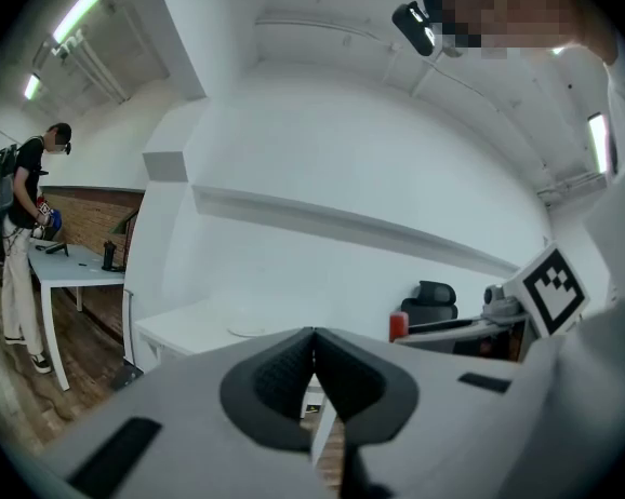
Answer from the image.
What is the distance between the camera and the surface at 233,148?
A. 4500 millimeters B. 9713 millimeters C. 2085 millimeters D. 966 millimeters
D

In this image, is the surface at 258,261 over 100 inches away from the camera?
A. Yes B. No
B

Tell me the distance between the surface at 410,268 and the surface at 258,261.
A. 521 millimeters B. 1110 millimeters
B

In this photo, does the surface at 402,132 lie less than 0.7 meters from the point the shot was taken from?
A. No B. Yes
A

